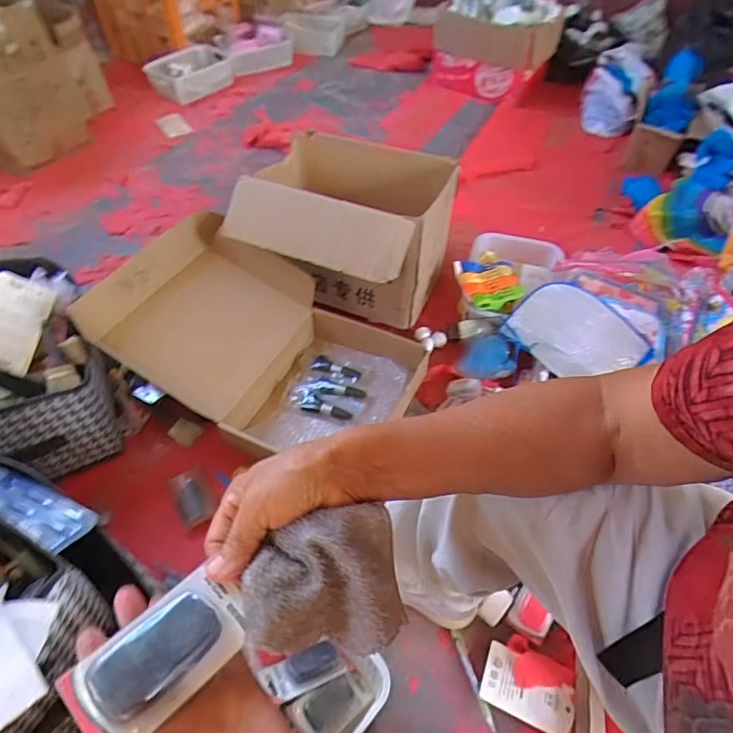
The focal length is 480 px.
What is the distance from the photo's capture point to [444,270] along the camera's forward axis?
4.071 feet

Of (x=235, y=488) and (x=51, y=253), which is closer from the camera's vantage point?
(x=235, y=488)

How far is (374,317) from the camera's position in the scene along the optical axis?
105.7 cm

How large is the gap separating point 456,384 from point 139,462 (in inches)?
24.03

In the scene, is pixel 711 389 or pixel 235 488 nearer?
pixel 711 389

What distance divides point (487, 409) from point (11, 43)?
1.574 meters

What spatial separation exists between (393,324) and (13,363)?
0.692 metres

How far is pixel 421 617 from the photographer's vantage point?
2.386ft

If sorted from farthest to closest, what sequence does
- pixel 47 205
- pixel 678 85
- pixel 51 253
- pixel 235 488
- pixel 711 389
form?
pixel 678 85 > pixel 47 205 > pixel 51 253 > pixel 235 488 > pixel 711 389

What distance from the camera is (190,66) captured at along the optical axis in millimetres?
1668

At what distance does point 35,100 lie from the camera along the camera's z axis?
1343 mm

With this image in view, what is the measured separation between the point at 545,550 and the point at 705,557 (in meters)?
0.109

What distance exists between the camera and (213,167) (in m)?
1.434

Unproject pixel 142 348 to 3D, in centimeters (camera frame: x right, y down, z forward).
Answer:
(-40.2, -3.2, 85.7)

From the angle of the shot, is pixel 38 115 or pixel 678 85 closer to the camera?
pixel 38 115

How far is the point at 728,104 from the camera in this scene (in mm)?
1432

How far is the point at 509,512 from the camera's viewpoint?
1.248 feet

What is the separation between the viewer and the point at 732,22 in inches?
70.02

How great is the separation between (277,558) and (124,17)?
2.148m

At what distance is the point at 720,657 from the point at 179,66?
6.595 feet

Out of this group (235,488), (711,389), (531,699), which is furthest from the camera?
(531,699)

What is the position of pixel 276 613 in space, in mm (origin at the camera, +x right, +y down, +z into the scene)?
(-51, 141, 271)

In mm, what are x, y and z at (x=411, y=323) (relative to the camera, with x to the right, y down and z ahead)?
(98, -93, 1044)
